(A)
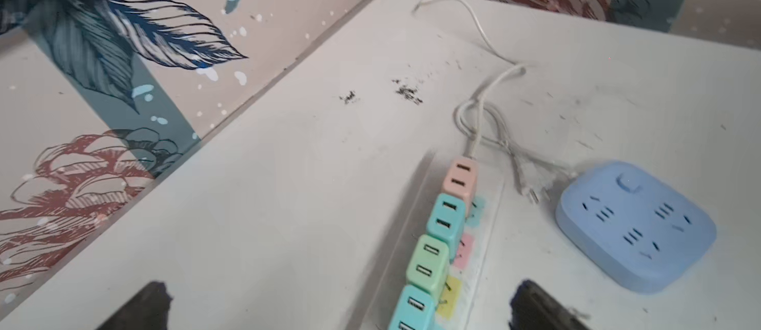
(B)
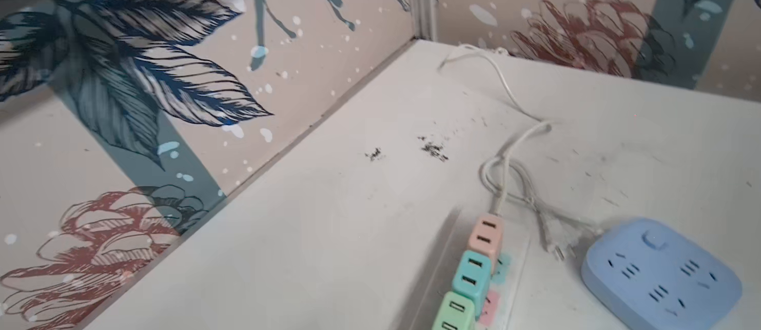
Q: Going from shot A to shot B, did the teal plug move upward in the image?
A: No
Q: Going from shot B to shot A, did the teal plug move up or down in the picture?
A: Up
